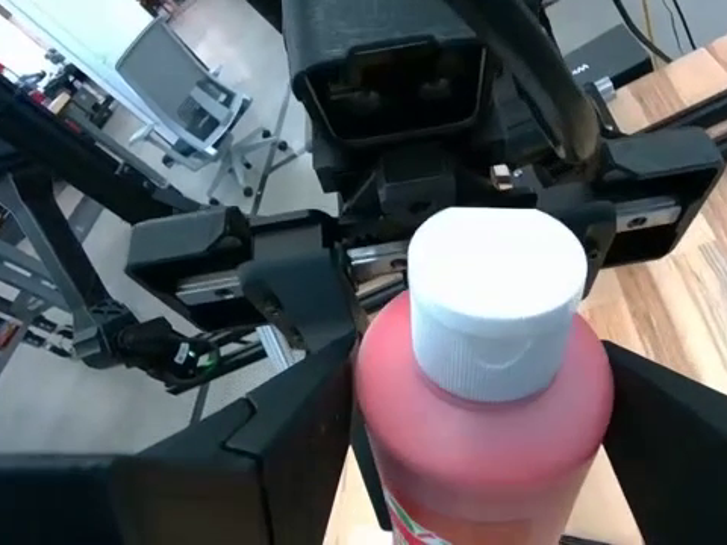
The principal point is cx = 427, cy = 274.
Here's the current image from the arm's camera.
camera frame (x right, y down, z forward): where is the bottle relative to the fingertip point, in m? [-0.002, -0.002, -0.032]
